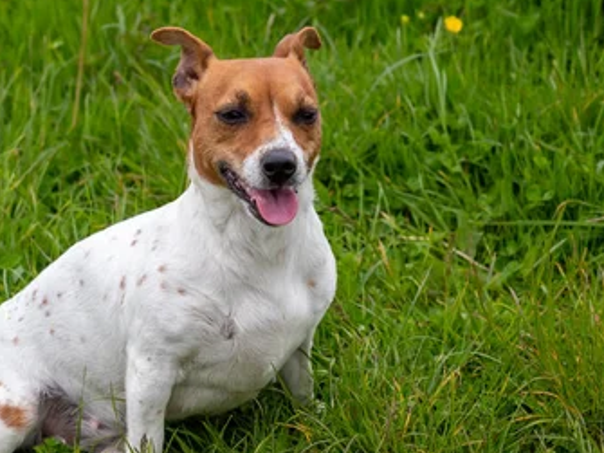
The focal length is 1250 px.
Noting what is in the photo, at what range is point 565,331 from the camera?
3.96m

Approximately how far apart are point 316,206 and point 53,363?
50.7 inches

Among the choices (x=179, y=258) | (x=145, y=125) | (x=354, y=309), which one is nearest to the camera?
(x=179, y=258)

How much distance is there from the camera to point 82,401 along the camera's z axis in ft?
12.6

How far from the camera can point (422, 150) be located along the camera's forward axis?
486 centimetres

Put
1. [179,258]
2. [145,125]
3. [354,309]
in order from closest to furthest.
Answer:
1. [179,258]
2. [354,309]
3. [145,125]

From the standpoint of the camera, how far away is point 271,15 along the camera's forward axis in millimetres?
5493

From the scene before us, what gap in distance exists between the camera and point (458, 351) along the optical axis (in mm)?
4094

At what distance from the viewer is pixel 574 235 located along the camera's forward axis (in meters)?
4.51

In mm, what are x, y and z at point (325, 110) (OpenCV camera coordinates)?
(94, -462, 4978)

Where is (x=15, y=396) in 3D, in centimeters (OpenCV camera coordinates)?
(-88, 52, 382)

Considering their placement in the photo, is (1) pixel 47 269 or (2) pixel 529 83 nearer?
(1) pixel 47 269

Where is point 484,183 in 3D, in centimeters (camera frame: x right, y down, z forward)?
(71, -17, 487)

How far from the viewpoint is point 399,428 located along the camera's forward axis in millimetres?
3737

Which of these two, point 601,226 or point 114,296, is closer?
point 114,296

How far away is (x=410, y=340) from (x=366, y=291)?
0.33 metres

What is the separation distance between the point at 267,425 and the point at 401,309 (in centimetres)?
71

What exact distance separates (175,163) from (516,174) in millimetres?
1323

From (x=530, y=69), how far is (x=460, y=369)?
5.31 feet

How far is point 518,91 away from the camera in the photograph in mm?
4949

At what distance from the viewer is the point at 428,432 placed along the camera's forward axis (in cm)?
374

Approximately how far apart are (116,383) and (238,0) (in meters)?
2.34

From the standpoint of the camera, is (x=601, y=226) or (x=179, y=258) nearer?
(x=179, y=258)
